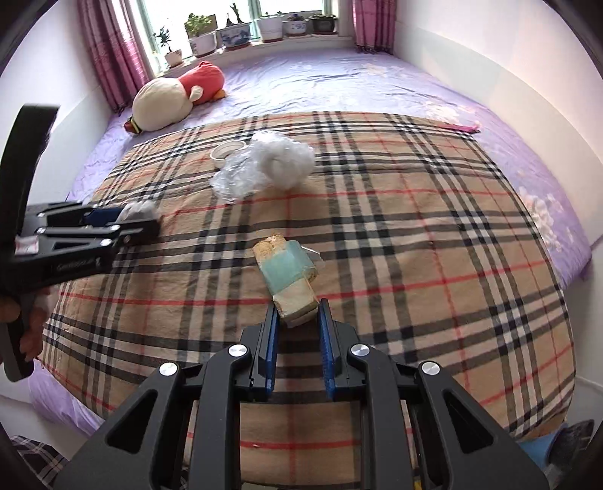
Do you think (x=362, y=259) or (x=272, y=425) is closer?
(x=272, y=425)

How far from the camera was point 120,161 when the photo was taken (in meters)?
0.288

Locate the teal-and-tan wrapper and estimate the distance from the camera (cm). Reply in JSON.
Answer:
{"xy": [288, 279], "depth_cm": 12.1}

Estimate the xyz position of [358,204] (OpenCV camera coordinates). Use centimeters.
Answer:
(4.4, -3.3, 17.3)

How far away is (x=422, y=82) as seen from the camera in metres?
0.924

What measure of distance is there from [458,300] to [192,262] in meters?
0.184

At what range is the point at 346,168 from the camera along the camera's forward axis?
0.200m

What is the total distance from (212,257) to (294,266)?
0.068 meters

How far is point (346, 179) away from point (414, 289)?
0.358ft

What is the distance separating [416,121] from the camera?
26.3 cm

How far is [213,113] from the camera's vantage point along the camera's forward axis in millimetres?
839

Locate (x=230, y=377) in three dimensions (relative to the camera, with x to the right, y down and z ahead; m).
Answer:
(-0.022, 0.041, 0.063)

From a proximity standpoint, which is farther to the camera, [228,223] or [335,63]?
[335,63]

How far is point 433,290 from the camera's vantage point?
0.418ft

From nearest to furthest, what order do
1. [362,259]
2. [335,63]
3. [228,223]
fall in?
[362,259]
[228,223]
[335,63]

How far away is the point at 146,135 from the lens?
0.821 m

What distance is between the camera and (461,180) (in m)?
0.184

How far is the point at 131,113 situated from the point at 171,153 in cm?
138.3
